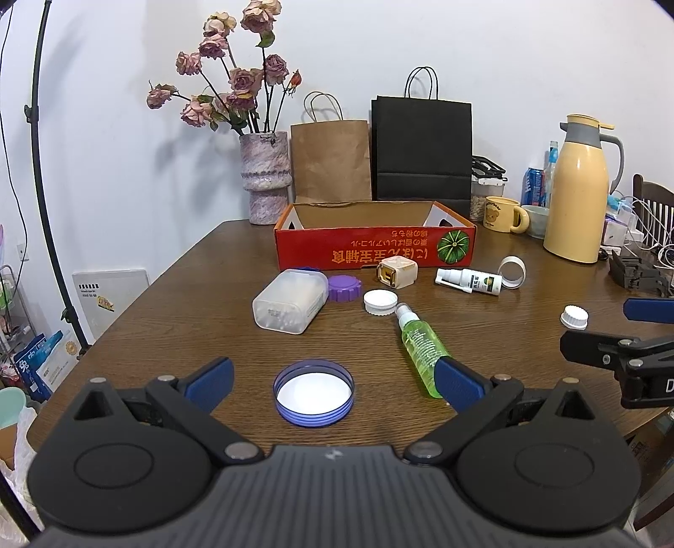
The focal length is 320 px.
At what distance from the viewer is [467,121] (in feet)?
2.24

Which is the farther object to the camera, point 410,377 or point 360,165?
point 360,165

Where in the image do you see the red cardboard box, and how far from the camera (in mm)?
(374, 249), 496 mm

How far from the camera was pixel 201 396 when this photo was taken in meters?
0.11

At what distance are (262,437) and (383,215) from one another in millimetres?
576

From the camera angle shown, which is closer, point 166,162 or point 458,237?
point 458,237

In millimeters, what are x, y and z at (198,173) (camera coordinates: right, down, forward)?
(-414, -327, 856)

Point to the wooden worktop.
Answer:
(168,320)

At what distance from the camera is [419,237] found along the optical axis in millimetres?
489

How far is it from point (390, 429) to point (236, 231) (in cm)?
66.7

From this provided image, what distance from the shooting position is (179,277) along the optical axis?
51.3 cm

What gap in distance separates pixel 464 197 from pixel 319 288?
0.58 m

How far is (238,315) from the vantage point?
39.5 centimetres

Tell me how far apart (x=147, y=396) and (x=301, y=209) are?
643 millimetres

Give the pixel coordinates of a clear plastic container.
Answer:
[291,300]

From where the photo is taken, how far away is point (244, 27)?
450mm

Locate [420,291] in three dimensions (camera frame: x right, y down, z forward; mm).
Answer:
(122, 15, 438)

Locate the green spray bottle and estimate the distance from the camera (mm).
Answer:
(418, 347), 278 mm

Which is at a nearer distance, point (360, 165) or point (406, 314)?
point (406, 314)

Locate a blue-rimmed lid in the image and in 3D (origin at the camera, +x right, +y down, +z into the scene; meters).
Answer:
(314,393), at (-0.018, 0.098, 0.263)

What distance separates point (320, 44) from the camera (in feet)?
2.29

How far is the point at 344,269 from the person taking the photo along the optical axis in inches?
20.11
